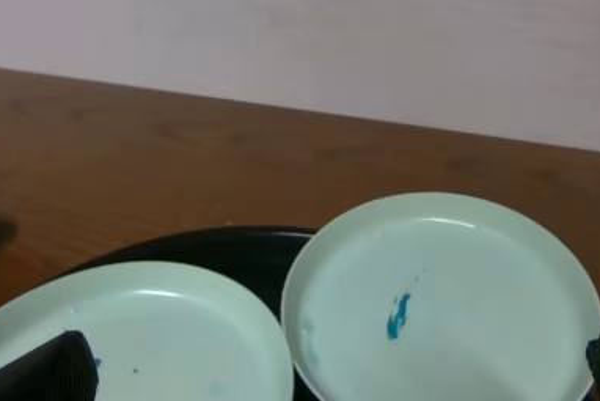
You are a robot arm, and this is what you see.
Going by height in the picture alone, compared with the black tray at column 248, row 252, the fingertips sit lower.
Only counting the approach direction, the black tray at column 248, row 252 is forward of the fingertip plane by 24.2 cm.
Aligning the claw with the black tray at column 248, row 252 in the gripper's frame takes 6.0 cm left and 13.1 cm down.
